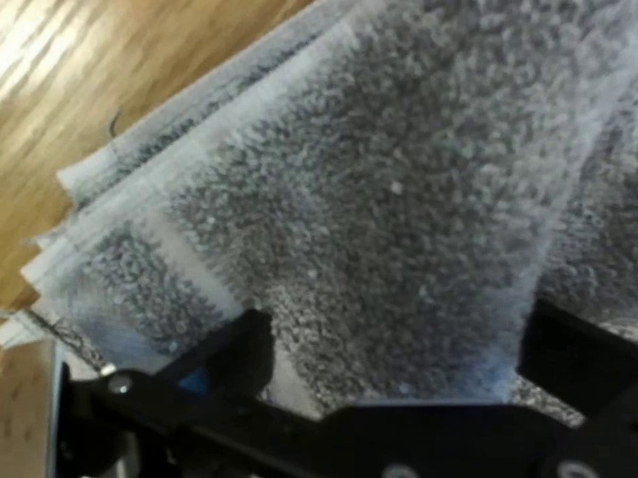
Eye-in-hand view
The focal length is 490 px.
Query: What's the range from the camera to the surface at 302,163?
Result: about 13.3 centimetres
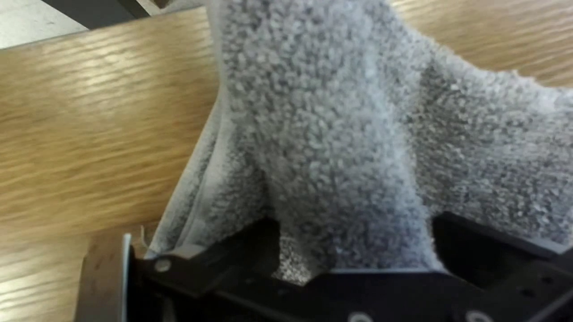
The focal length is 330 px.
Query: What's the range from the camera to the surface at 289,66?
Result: about 10.6 centimetres
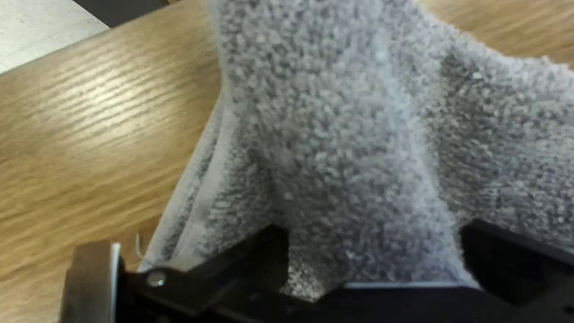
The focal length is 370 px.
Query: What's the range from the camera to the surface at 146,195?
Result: about 14.3 centimetres
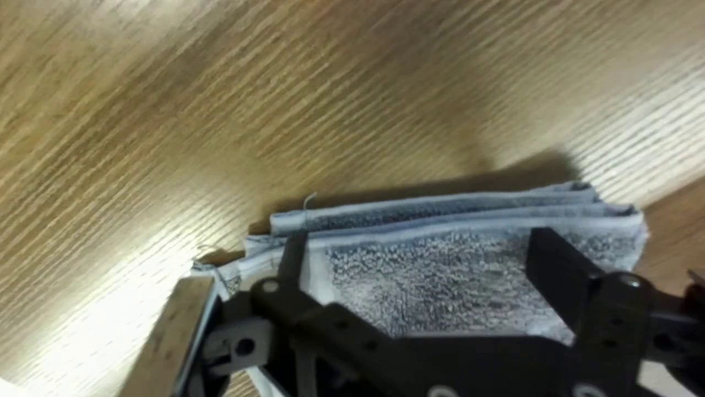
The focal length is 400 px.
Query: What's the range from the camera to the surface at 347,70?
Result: about 14.5 centimetres
